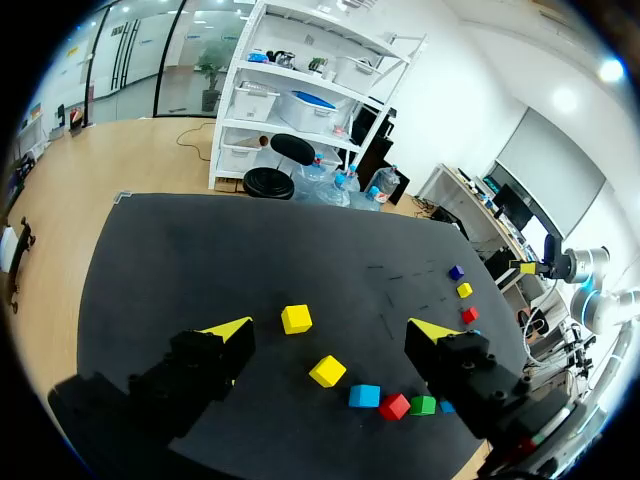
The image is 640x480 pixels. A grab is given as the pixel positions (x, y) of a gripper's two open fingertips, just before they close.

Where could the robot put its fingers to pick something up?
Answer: [[355, 413], [362, 381]]

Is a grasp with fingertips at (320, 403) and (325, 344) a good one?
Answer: Yes

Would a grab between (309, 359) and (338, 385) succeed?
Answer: Yes

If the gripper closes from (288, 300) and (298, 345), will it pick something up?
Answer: Yes

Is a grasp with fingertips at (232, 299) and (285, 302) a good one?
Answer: No

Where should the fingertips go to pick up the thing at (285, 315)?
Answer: [[271, 307], [316, 336]]

